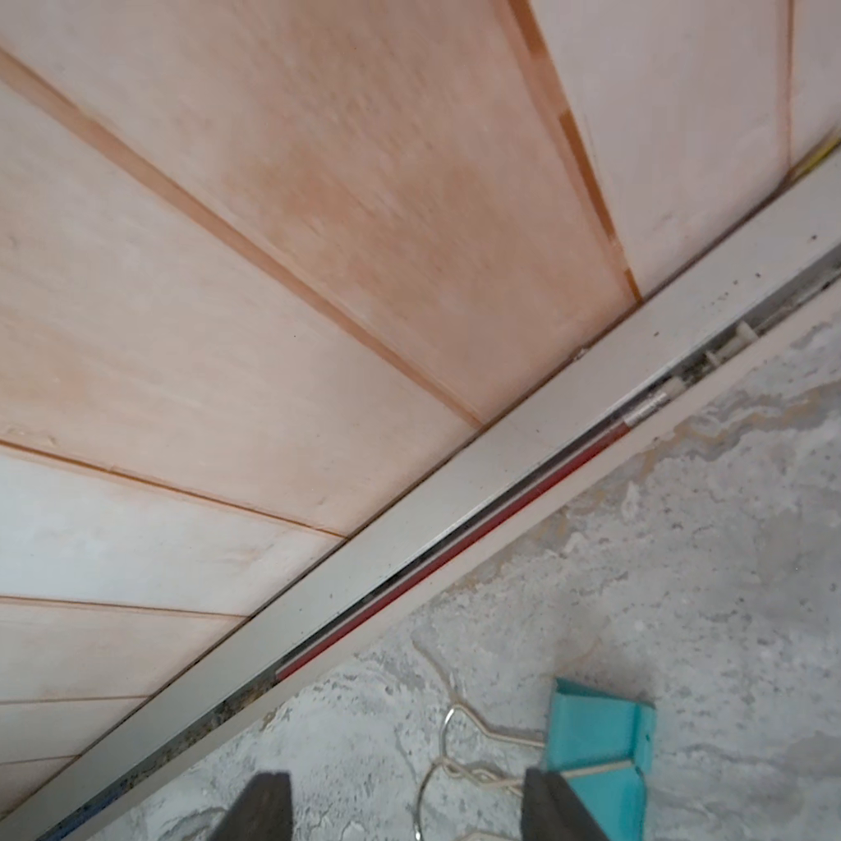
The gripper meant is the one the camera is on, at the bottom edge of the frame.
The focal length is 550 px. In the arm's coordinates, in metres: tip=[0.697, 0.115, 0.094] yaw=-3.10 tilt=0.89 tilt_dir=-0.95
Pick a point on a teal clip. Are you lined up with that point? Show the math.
Teal clip: at (596, 750)
Spot straight below the gripper: (547, 743)
Gap right in the picture ≈ 0.013 m
Gap up in the picture ≈ -0.001 m
Picture right, in the arm's axes = (cos(yaw), sin(yaw)) = (cos(-3.10), sin(-3.10)) = (-0.999, -0.042)
Picture up, in the arm's axes = (-sin(yaw), cos(yaw)) = (0.042, -0.999)
Move = gap right × picture right + gap up × picture up = 0.013 × (-0.999, -0.042) + (-0.001) × (0.042, -0.999) = (-0.013, 0.000) m
Target = tip + move = (0.697, 0.115) + (-0.013, 0.000) = (0.684, 0.115) m
Length of the move = √((-0.013)² + 0.000²) = 0.013 m
Lined up (within 0.02 m)? 0.013 < 0.02, so yes
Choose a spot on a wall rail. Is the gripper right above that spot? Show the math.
Wall rail: at (422, 520)
Spot straight below the gripper: (547, 743)
Gap right in the picture ≈ -0.050 m
Gap up in the picture ≈ 0.063 m
Picture right, in the arm's axes = (cos(yaw), sin(yaw)) = (cos(-3.10), sin(-3.10)) = (-0.999, -0.042)
Picture up, in the arm's axes = (-sin(yaw), cos(yaw)) = (0.042, -0.999)
Move = gap right × picture right + gap up × picture up = -0.050 × (-0.999, -0.042) + 0.063 × (0.042, -0.999) = (0.053, -0.061) m
Target = tip + move = (0.697, 0.115) + (0.053, -0.061) = (0.750, 0.054) m
Length of the move = √(0.053² + (-0.061)²) = 0.081 m
Lined up (within 0.02 m)? 0.081 ≥ 0.02, so no
